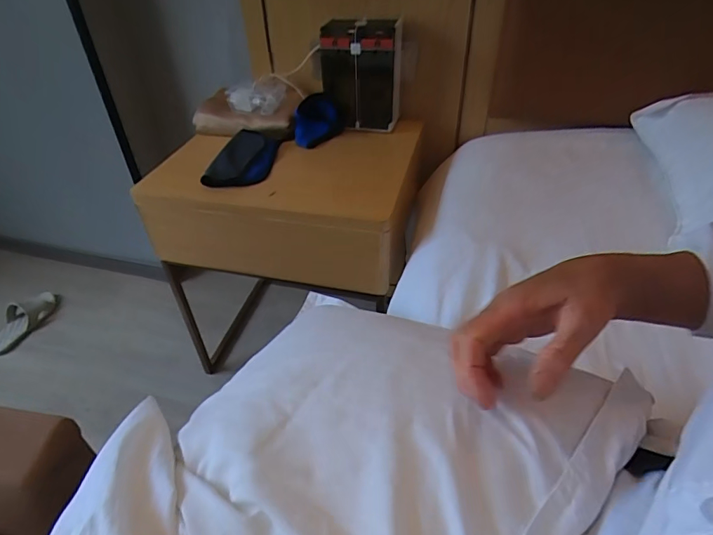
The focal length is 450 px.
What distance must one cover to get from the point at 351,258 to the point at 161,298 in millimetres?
960

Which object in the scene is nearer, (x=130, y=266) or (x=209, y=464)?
(x=209, y=464)

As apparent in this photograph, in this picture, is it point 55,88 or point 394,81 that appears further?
point 55,88

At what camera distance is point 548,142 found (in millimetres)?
954

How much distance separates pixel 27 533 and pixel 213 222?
0.563 m

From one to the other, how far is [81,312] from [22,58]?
2.639 feet

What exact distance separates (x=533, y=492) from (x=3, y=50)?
1679 mm

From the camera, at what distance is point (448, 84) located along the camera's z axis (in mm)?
1238

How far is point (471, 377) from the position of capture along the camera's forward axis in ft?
1.057

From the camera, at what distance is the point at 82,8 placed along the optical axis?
1.053 m

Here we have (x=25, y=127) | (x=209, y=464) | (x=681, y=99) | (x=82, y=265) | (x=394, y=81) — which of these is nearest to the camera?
(x=209, y=464)

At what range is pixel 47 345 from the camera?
4.322 feet

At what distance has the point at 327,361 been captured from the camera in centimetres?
42.7

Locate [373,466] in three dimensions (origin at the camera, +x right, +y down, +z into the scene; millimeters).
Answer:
(12, 146, 330)

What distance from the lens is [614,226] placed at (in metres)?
0.786

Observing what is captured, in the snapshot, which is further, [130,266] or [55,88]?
[130,266]

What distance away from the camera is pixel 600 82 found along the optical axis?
1.162 meters

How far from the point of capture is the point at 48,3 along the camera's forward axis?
1073mm

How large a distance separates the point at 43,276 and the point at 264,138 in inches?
43.77

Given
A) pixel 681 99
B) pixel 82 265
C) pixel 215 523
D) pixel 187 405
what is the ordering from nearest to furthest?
pixel 215 523 < pixel 681 99 < pixel 187 405 < pixel 82 265

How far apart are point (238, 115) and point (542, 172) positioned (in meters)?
0.698

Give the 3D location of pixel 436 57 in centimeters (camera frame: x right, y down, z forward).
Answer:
(19.9, -52.7, 113.7)

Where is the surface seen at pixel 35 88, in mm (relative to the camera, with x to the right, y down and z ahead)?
(-1005, -561, 1331)
